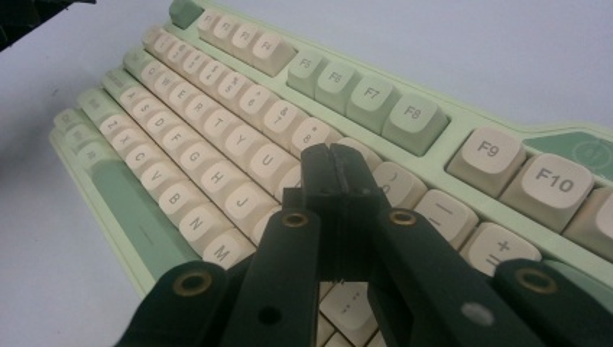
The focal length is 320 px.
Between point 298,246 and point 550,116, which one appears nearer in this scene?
point 298,246

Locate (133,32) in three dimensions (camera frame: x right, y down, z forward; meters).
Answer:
(-0.160, -0.131, 0.290)

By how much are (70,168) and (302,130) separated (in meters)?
0.147

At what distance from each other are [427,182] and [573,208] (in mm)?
40

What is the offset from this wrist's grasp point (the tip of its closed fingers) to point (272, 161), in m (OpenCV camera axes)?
(-0.023, -0.012, 0.017)

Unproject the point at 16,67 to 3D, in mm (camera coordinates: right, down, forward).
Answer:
(-295, -108, 319)

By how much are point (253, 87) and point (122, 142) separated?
0.078 m

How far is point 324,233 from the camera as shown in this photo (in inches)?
3.10

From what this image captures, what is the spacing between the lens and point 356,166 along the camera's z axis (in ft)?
0.295

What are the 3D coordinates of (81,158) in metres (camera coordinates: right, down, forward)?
(-0.122, -0.008, 0.170)

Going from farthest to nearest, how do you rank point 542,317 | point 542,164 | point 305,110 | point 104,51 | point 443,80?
1. point 104,51
2. point 443,80
3. point 305,110
4. point 542,164
5. point 542,317

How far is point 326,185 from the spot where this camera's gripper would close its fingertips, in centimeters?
3.2

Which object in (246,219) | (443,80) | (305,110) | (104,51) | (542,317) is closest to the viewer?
(542,317)

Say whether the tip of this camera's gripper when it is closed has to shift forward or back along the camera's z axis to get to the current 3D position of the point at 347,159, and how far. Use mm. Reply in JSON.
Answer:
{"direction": "back", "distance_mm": 18}

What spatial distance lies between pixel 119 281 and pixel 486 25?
9.53 inches

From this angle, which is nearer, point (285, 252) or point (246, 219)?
point (285, 252)

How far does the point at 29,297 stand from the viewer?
171 mm

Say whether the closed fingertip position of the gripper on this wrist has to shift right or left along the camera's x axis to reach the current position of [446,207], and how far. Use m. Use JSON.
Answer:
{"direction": "right", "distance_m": 0.034}

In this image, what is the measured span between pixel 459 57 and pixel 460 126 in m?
0.078

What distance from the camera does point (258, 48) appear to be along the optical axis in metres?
0.160

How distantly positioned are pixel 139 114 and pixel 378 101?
130mm

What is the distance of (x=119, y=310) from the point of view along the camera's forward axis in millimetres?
151

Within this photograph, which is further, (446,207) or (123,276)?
(123,276)

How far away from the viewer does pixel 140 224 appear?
13.7 centimetres

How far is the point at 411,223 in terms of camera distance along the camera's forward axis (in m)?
0.071

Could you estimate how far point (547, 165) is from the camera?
0.090m

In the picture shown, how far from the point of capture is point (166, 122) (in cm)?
16.3
